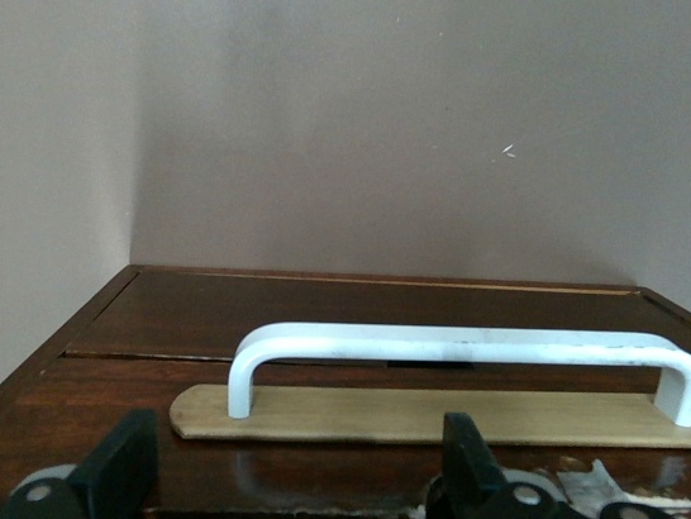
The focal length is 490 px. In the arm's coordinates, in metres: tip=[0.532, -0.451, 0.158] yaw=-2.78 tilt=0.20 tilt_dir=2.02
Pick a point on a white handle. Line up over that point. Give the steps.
White handle: pixel (287, 339)
Where the gripper would land: (298, 438)
Gap right in the image ≈ -0.003 m
Gap up in the image ≈ 0.030 m
Image right, in the arm's axes = (cos(yaw), sin(yaw)) = (cos(-2.78), sin(-2.78)) = (-0.935, -0.354)
Image up, in the arm's axes = (-sin(yaw), cos(yaw)) = (0.354, -0.935)
Move = gap right × image right + gap up × image up = -0.003 × (-0.935, -0.354) + 0.030 × (0.354, -0.935) = (0.013, -0.027) m
New position = tip + move = (0.532, -0.451) + (0.013, -0.027) = (0.545, -0.478) m
Length of the move = √(0.013² + (-0.027)²) = 0.030 m
Lined up to begin with (within 0.02 m)? 0.030 ≥ 0.02, so no
